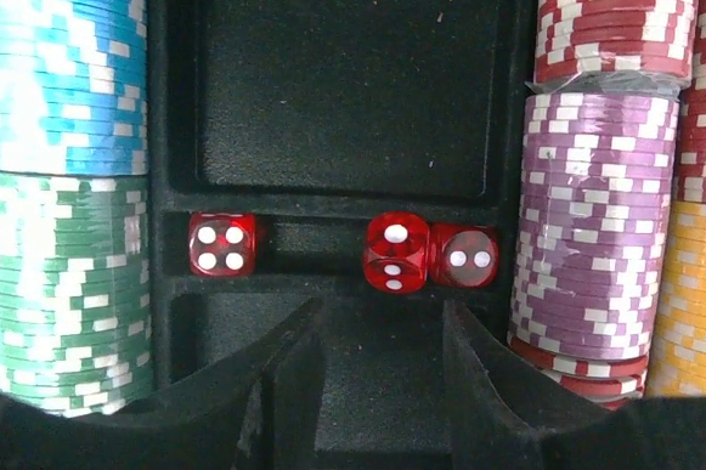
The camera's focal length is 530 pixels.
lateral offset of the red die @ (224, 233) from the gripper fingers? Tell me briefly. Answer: Roughly 45 mm left for the red die @ (224, 233).
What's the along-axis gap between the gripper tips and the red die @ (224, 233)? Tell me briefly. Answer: That'd be 17 mm.
